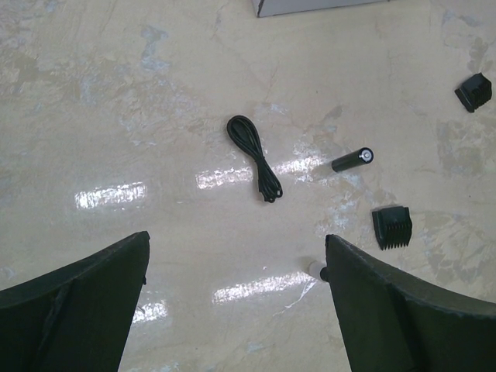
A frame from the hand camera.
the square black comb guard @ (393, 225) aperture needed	50 mm
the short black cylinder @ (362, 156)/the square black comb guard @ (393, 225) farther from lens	the square black comb guard
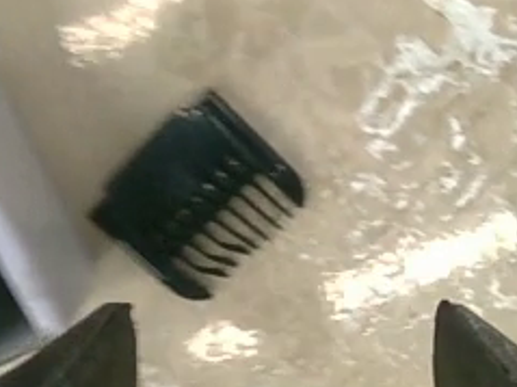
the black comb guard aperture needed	47 mm
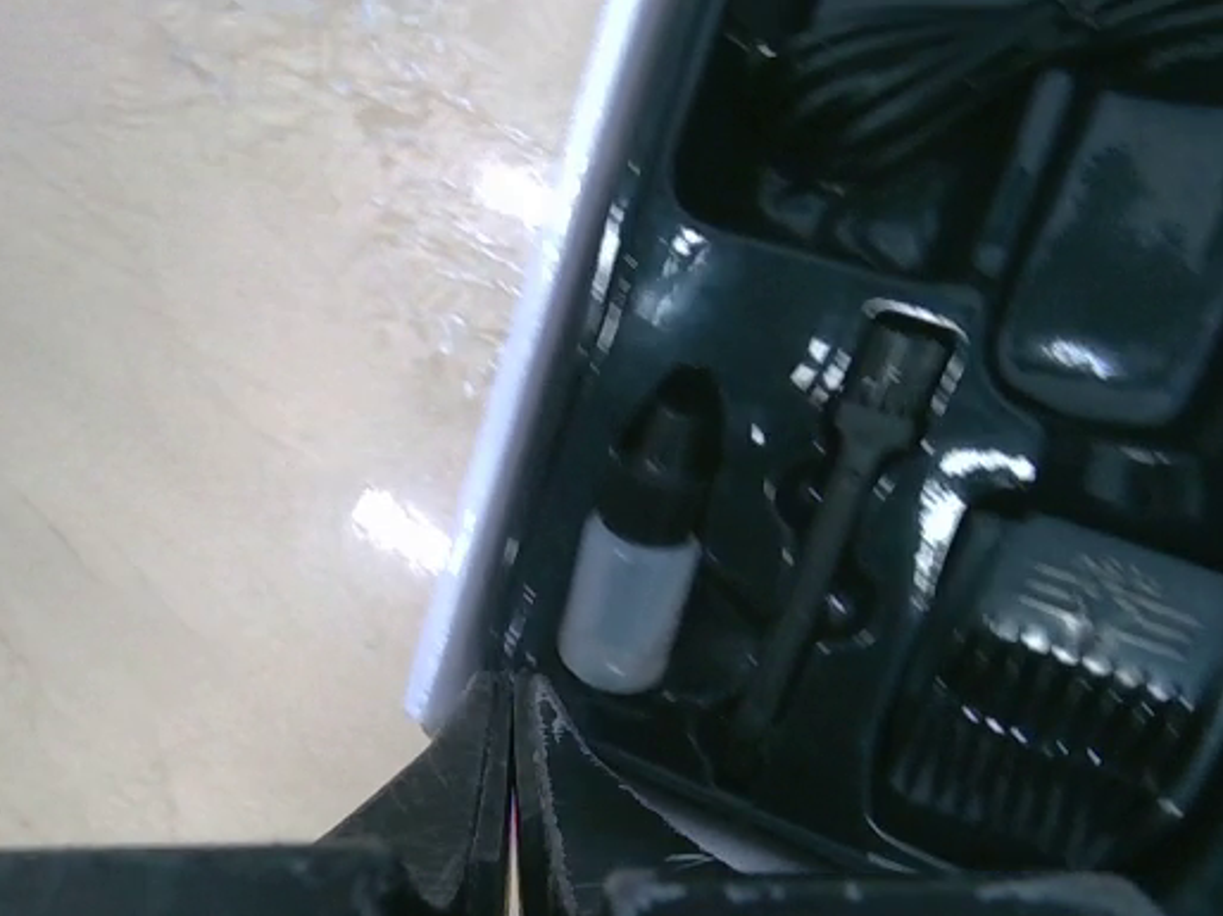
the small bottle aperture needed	19 mm
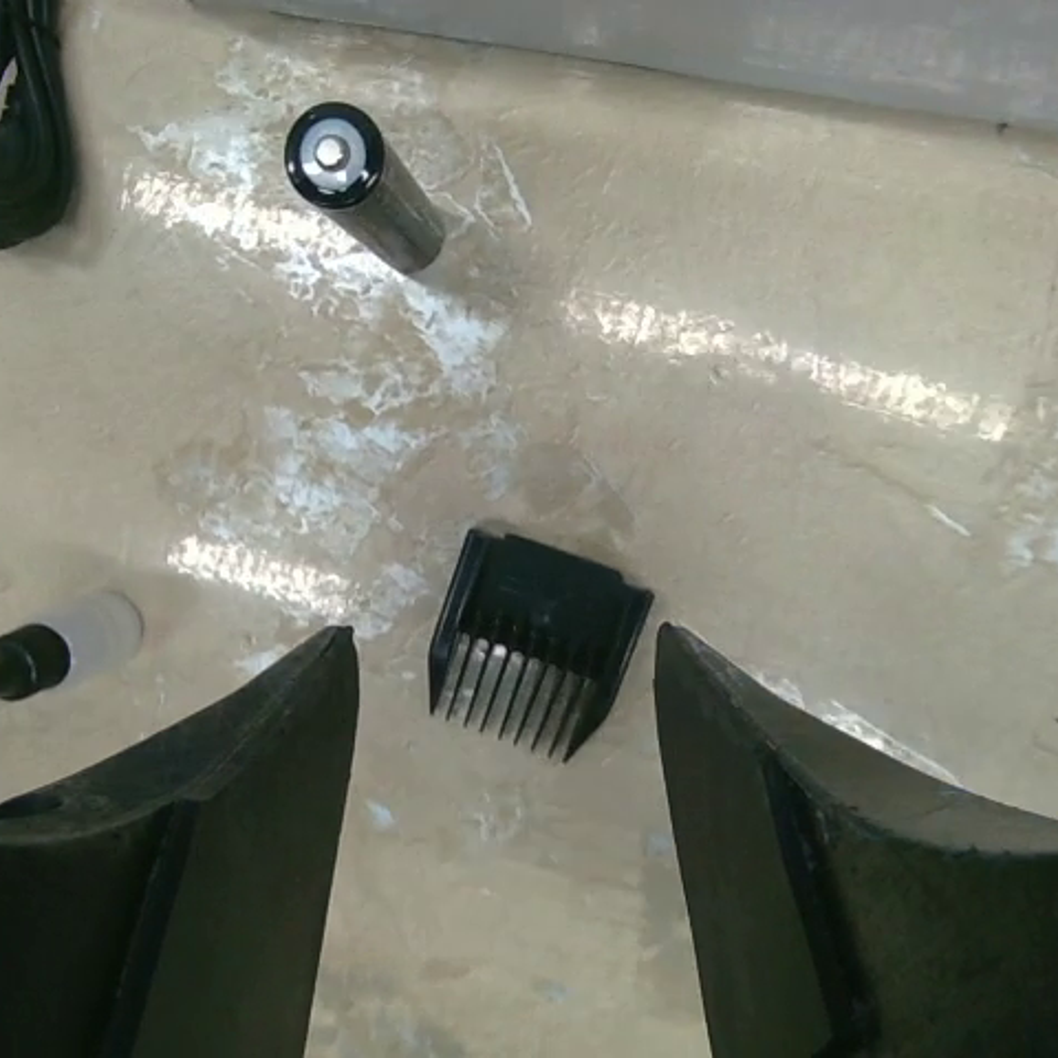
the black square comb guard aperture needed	48 mm
